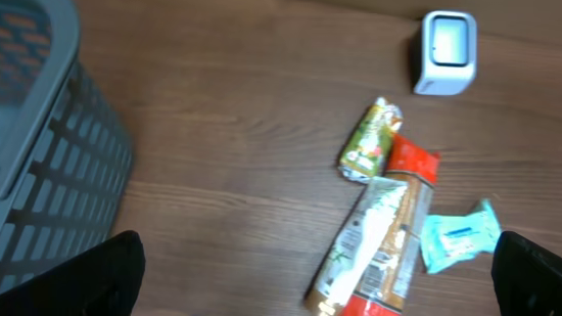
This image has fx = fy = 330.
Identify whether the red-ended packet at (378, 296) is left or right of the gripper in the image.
Should be right.

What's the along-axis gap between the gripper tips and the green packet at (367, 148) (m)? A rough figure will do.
Roughly 0.37m ahead of the tips.

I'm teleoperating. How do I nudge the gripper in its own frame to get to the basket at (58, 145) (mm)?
Go 210mm left, 57mm down and 168mm forward.

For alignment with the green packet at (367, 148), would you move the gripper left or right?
Right.

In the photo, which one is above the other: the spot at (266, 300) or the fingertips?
In the photo, the fingertips are above the spot at (266, 300).

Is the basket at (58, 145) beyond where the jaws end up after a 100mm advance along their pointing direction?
Yes

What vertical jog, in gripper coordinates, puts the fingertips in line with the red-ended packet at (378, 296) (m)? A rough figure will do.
Shift 0.31m down.

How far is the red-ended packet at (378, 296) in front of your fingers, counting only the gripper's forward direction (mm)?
Estimated 222mm.

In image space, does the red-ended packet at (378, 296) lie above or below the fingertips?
The red-ended packet at (378, 296) appears below the fingertips in the photo.

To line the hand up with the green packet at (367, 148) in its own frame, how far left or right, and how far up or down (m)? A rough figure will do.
Move 0.08m right and 0.17m down.

